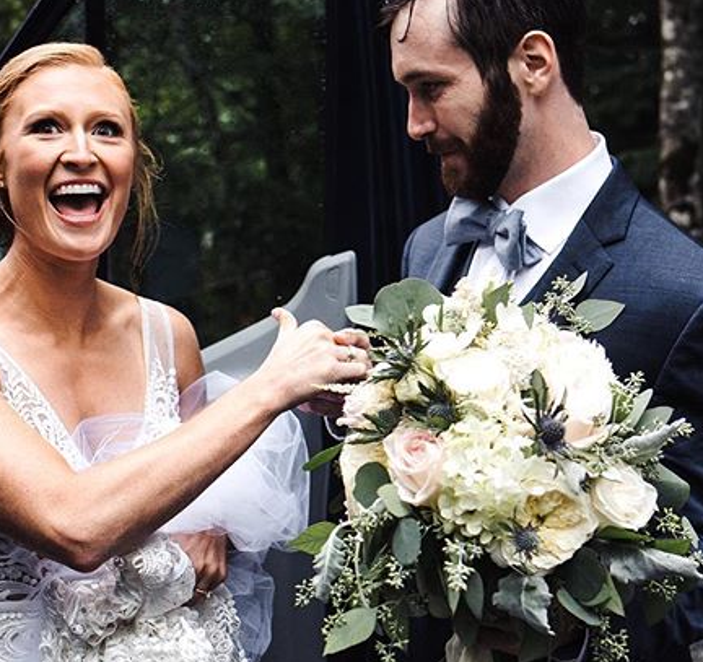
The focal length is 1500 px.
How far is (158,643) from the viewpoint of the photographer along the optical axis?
2.23 metres

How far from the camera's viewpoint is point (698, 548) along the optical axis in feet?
6.97

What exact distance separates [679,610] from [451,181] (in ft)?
2.57

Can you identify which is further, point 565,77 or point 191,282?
point 191,282

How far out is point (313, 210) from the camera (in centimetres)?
298

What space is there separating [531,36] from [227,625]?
3.46 ft

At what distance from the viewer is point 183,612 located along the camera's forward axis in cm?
230

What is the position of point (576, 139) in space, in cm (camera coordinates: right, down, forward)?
(37, -31, 246)

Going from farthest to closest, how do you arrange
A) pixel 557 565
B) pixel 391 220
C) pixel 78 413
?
1. pixel 391 220
2. pixel 78 413
3. pixel 557 565

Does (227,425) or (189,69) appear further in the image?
(189,69)

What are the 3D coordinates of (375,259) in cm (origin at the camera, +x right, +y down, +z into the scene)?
(4, -14, 285)

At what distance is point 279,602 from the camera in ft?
9.20

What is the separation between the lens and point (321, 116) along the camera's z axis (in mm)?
2960

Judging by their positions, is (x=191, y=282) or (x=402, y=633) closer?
(x=402, y=633)

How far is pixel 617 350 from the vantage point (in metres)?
2.25

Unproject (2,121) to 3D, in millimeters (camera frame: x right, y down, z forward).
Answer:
(-538, -324, 2321)

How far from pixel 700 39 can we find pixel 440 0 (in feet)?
14.8

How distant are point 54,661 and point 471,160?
3.33ft

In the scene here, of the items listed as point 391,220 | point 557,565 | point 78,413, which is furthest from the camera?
point 391,220

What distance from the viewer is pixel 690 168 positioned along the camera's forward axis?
6635 millimetres

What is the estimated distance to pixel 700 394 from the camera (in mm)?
2195

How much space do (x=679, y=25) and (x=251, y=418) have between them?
191 inches

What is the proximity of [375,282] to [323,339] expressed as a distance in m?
0.66
